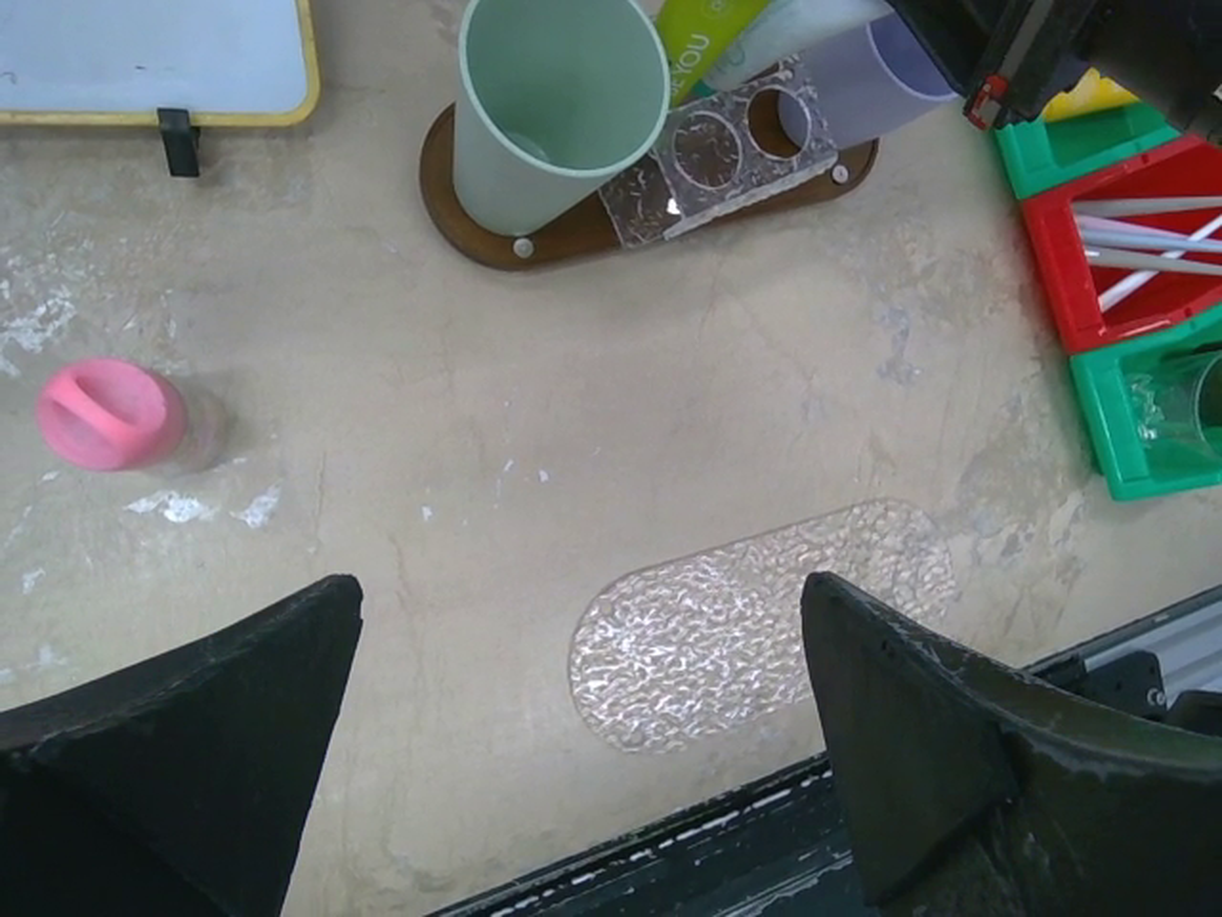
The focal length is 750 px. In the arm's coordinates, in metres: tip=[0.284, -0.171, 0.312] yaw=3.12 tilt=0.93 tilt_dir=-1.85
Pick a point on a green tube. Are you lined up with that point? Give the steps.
Green tube: pixel (697, 29)
Spot straight below the gripper: (435, 535)
Offset right in the picture ≈ 0.095 m
Offset up in the picture ≈ 0.226 m
Picture right, in the arm's axes = (cos(yaw), sin(yaw)) = (cos(3.12), sin(3.12)) = (-1.000, 0.022)
Picture up, in the arm's axes = (-sin(yaw), cos(yaw)) = (-0.022, -1.000)
Move = offset right * picture right + offset up * picture up = 0.095 * (-1.000, 0.022) + 0.226 * (-0.022, -1.000) = (-0.100, -0.224) m
Target = tip + move = (0.284, -0.171) + (-0.100, -0.224) = (0.184, -0.395) m
Length of the move = sqrt((-0.100)^2 + (-0.224)^2) = 0.245 m
Lined up (within 0.02 m)? 0.245 >= 0.02, so no
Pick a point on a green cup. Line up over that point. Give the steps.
Green cup: pixel (566, 77)
Spot straight below the gripper: (435, 535)
Offset right in the picture ≈ 0.048 m
Offset up in the picture ≈ 0.222 m
Picture right, in the arm's axes = (cos(yaw), sin(yaw)) = (cos(3.12), sin(3.12)) = (-1.000, 0.022)
Picture up, in the arm's axes = (-sin(yaw), cos(yaw)) = (-0.022, -1.000)
Move = offset right * picture right + offset up * picture up = 0.048 * (-1.000, 0.022) + 0.222 * (-0.022, -1.000) = (-0.053, -0.221) m
Target = tip + move = (0.284, -0.171) + (-0.053, -0.221) = (0.231, -0.392) m
Length of the move = sqrt((-0.053)^2 + (-0.221)^2) = 0.227 m
Lined up to begin with (within 0.02 m)? 0.227 >= 0.02, so no
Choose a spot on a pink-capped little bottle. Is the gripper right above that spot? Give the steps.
Pink-capped little bottle: pixel (111, 415)
Spot straight below the gripper: (435, 535)
Offset right in the picture ≈ -0.126 m
Offset up in the picture ≈ 0.048 m
Picture right, in the arm's axes = (cos(yaw), sin(yaw)) = (cos(3.12), sin(3.12)) = (-1.000, 0.022)
Picture up, in the arm's axes = (-sin(yaw), cos(yaw)) = (-0.022, -1.000)
Move = offset right * picture right + offset up * picture up = -0.126 * (-1.000, 0.022) + 0.048 * (-0.022, -1.000) = (0.125, -0.051) m
Target = tip + move = (0.284, -0.171) + (0.125, -0.051) = (0.409, -0.222) m
Length of the move = sqrt(0.125^2 + (-0.051)^2) = 0.135 m
Lined up (within 0.02 m)? 0.135 >= 0.02, so no
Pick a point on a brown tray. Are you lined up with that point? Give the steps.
Brown tray: pixel (579, 234)
Spot straight below the gripper: (435, 535)
Offset right in the picture ≈ 0.076 m
Offset up in the picture ≈ 0.173 m
Picture right, in the arm's axes = (cos(yaw), sin(yaw)) = (cos(3.12), sin(3.12)) = (-1.000, 0.022)
Picture up, in the arm's axes = (-sin(yaw), cos(yaw)) = (-0.022, -1.000)
Move = offset right * picture right + offset up * picture up = 0.076 * (-1.000, 0.022) + 0.173 * (-0.022, -1.000) = (-0.080, -0.171) m
Target = tip + move = (0.284, -0.171) + (-0.080, -0.171) = (0.204, -0.342) m
Length of the move = sqrt((-0.080)^2 + (-0.171)^2) = 0.189 m
Lined up (within 0.02 m)? 0.189 >= 0.02, so no
